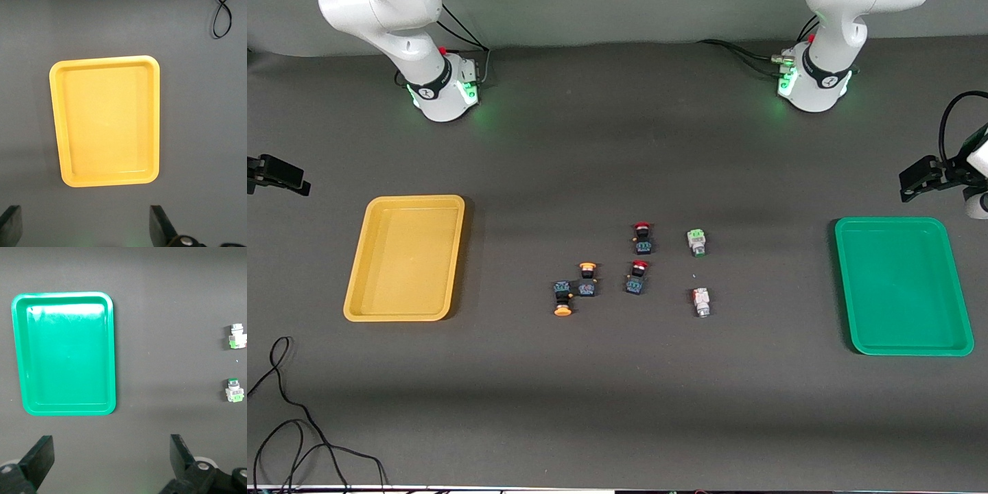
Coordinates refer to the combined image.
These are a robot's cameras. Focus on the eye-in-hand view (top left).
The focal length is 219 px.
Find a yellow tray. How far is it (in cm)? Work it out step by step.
Pixel: (105, 121)
Edges: (103, 58), (111, 185)
Size in the image = sqrt((111 - 103)^2 + (185 - 58)^2) = 127 px
Real size ≈ 33.1 cm
Distance from the camera = focal length * real size / size in the image = 219 * 33.1 / 127 = 57.1 cm
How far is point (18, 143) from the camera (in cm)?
60.1
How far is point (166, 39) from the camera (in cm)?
52.3
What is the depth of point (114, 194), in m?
0.638
